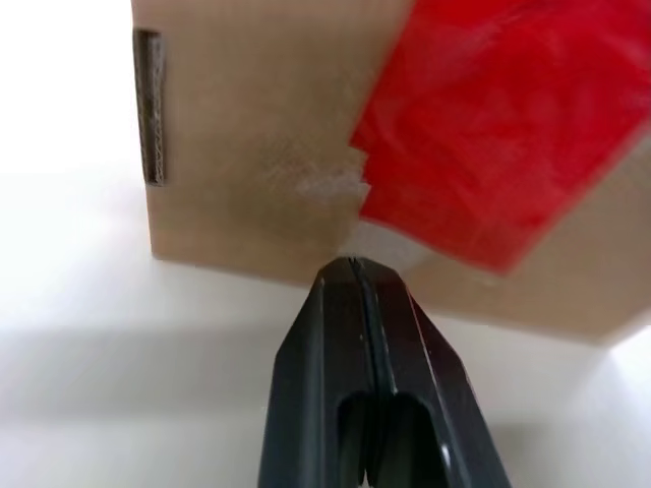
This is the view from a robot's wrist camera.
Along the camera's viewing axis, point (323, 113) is 73 mm out.
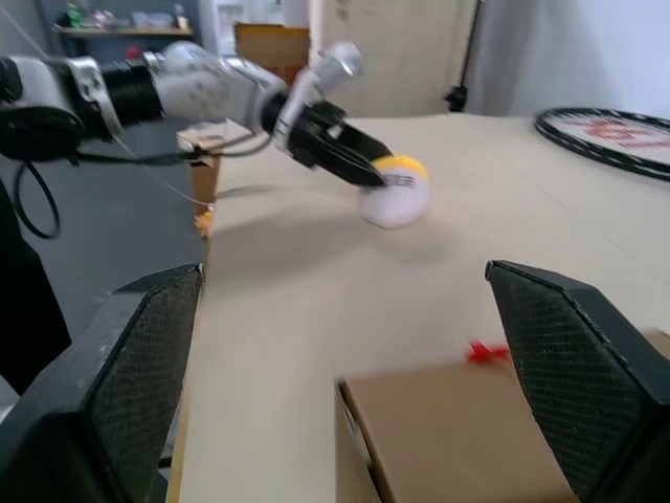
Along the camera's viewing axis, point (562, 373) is 73 mm out.
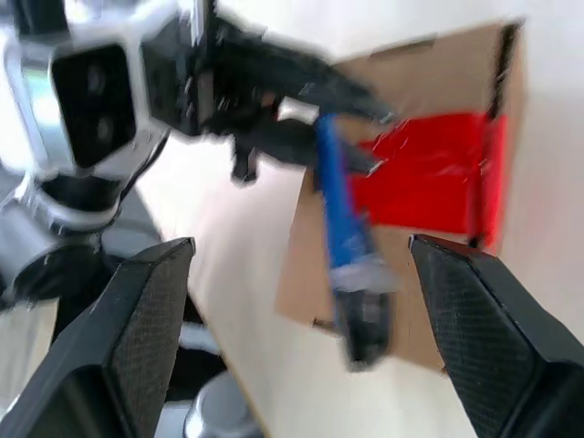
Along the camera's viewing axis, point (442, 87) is 157 mm out.
